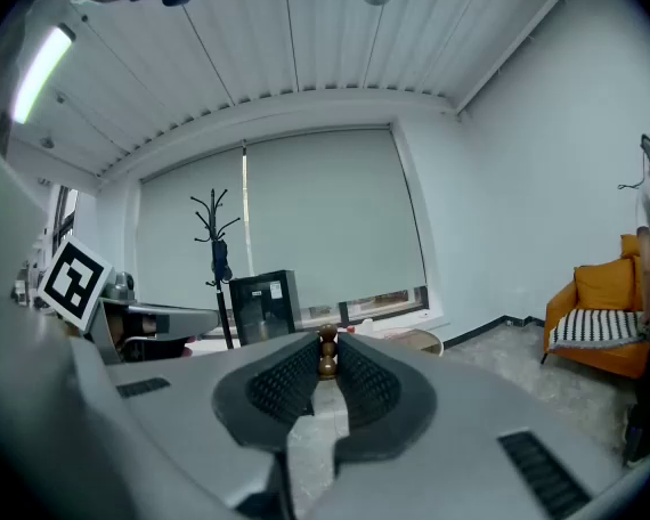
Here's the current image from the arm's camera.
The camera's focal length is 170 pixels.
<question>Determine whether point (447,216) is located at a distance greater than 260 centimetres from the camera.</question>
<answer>no</answer>
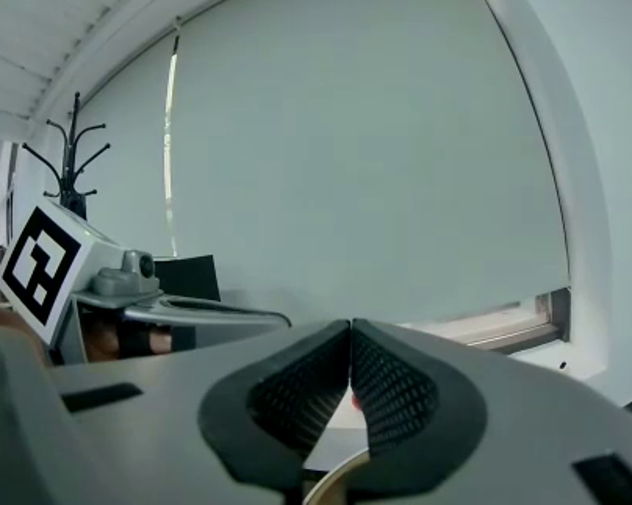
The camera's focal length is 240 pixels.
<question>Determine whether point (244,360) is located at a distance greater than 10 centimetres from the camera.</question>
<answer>no</answer>
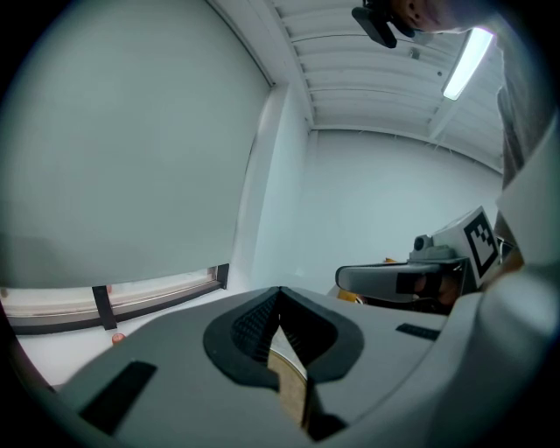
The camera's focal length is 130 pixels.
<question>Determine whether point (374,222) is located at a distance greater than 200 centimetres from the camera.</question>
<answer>no</answer>
